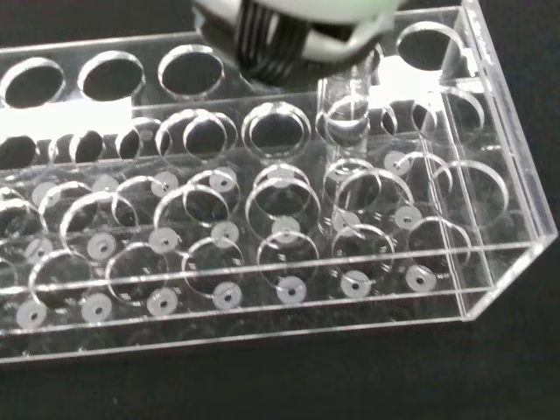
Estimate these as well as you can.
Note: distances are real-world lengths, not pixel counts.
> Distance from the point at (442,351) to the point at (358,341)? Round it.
roughly 3 centimetres
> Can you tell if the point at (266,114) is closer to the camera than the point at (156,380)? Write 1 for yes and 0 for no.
0
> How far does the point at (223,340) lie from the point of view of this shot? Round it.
roughly 20 centimetres
